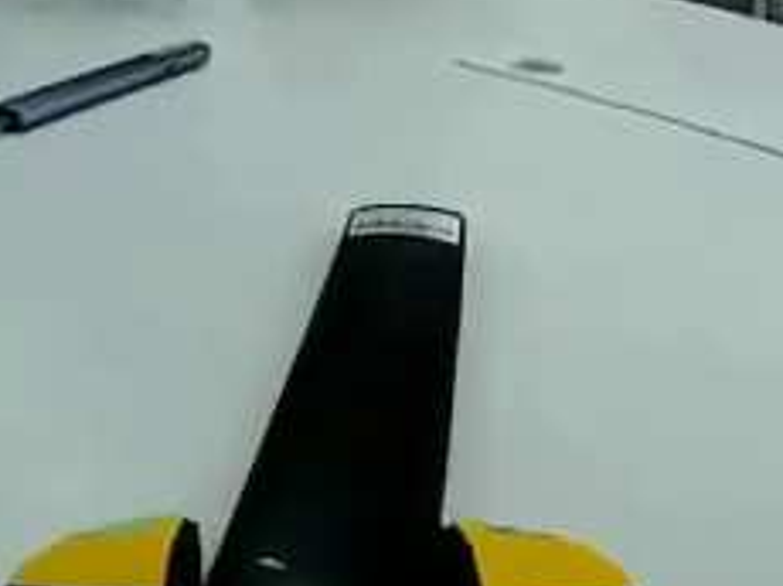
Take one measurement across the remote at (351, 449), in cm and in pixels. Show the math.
Real size ≈ 3.5 cm
Edge pixels: (264, 441), (447, 459)
Size in the image = √((447 − 264)² + (459 − 441)²) = 184 px
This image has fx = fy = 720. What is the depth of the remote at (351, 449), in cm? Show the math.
Depth = focal length × real size ÷ size in the image = 720 × 3.5 ÷ 184 = 13.7 cm
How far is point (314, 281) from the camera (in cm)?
20.7
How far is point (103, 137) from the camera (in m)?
0.310
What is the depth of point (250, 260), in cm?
21.6
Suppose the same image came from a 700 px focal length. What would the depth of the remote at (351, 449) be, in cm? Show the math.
Depth = focal length × real size ÷ size in the image = 700 × 3.5 ÷ 184 = 13.3 cm
